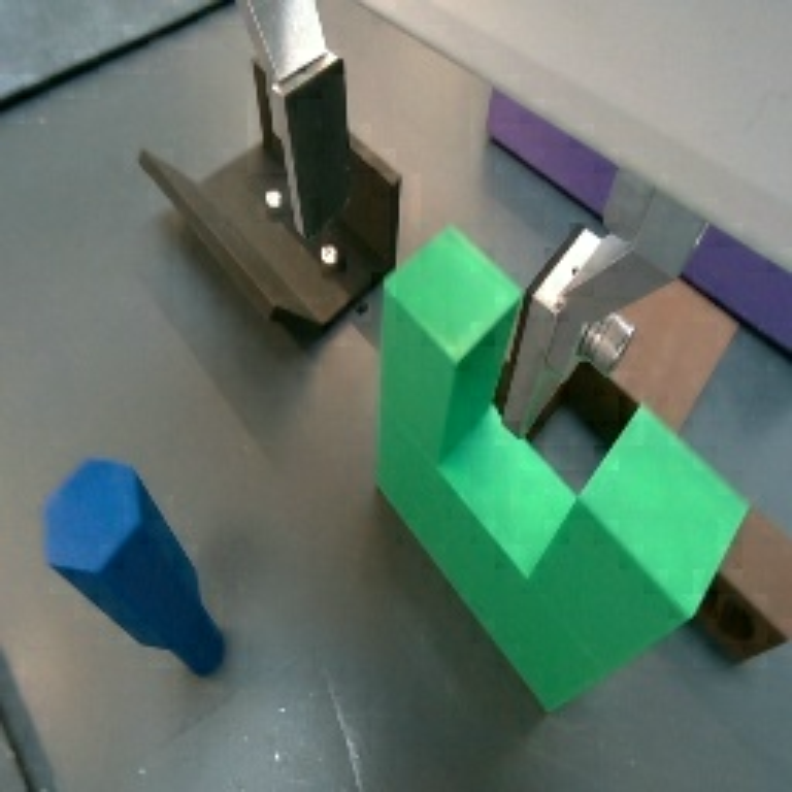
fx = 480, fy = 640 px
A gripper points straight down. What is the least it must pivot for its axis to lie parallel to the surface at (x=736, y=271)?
Roughly 2 degrees

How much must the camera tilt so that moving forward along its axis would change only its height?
Roughly 34 degrees

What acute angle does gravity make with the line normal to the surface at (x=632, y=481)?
Roughly 1 degree

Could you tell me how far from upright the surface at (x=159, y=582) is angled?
Roughly 1 degree

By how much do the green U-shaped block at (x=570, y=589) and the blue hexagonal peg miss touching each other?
Roughly 73 millimeters

